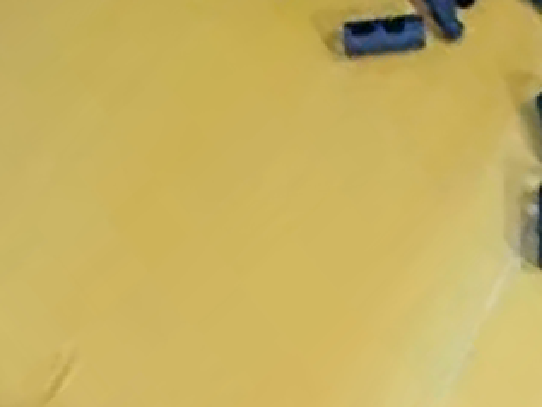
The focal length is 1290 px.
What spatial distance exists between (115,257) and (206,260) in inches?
0.74

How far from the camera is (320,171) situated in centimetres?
27.4

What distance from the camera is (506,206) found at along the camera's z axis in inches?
10.42

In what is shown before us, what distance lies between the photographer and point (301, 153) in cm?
27.6

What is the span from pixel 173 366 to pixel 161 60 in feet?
0.234

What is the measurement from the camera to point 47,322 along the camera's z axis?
0.874 feet

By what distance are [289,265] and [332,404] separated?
30 mm

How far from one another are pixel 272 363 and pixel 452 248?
43 mm

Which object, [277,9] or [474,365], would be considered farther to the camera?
[277,9]

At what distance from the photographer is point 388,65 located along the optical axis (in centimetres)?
28.3

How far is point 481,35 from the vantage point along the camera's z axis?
0.283 metres

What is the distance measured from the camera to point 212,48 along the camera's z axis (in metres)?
0.291

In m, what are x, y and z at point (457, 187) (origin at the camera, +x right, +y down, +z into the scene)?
(0.039, -0.003, 0.268)

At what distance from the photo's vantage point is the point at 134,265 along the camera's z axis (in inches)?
10.58

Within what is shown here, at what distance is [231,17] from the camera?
0.295m

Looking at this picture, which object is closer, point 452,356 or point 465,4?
point 452,356

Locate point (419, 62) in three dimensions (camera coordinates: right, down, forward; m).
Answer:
(0.033, -0.031, 0.282)

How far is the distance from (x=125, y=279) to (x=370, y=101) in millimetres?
65

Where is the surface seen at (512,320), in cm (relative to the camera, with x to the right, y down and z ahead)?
(4.8, 2.3, 25.3)
